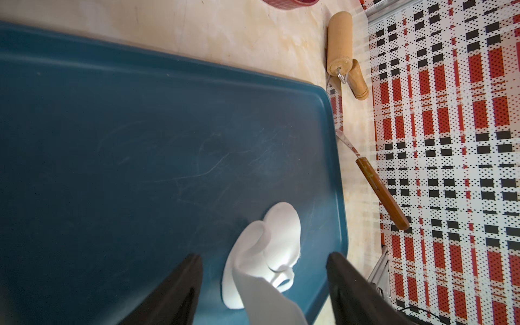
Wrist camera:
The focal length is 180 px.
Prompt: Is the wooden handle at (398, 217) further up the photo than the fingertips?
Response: Yes.

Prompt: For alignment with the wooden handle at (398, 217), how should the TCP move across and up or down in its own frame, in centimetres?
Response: Move 19.3 cm right and 9.7 cm down.

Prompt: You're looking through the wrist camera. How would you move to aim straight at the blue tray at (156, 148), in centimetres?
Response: Just 6.4 cm left and 4.5 cm up.

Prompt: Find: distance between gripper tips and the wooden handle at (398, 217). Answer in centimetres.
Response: About 25.5 cm from the wooden handle at (398, 217).

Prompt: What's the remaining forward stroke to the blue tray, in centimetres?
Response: Something like 3.9 cm.

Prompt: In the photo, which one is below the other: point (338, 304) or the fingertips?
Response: Point (338, 304) appears below the fingertips in the photo.

